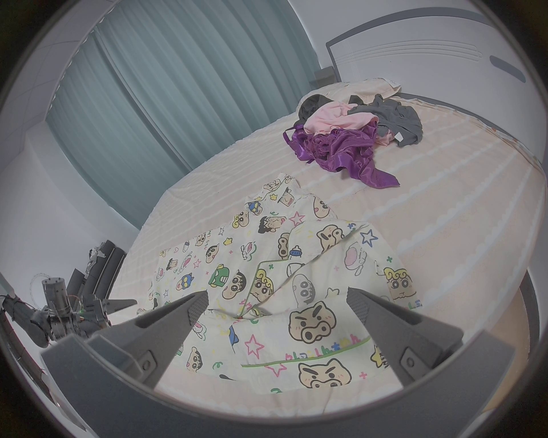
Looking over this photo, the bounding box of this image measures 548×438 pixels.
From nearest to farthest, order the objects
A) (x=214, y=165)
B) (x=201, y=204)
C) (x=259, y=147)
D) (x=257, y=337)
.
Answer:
(x=257, y=337), (x=201, y=204), (x=259, y=147), (x=214, y=165)

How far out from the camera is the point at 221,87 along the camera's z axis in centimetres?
102.7

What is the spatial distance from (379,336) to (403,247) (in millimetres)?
169

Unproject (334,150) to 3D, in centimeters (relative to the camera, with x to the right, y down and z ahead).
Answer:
(14.9, -16.9, 32.5)

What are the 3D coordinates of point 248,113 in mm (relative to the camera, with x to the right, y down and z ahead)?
(-244, -1024, 1237)

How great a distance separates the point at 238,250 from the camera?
304 millimetres

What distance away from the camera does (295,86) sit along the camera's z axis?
45.29 inches

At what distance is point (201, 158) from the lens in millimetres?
1449

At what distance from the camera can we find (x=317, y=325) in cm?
12.8

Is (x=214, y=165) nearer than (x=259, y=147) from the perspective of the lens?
No

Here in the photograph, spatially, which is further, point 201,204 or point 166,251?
point 201,204

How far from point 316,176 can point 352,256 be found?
229 millimetres

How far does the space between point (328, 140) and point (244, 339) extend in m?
0.45

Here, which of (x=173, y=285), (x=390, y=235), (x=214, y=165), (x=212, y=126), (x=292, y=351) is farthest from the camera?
(x=212, y=126)

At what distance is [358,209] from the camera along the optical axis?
24.0 cm

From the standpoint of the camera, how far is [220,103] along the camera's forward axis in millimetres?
1126

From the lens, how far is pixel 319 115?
0.42m

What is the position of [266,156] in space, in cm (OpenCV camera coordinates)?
(-2.7, -26.5, 58.9)

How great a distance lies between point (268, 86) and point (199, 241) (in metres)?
1.49

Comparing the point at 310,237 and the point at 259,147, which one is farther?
the point at 259,147

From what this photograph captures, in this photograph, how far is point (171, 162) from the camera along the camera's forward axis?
4.590ft

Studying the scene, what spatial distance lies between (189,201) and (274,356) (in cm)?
74.5

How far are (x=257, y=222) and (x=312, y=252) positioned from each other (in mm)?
146
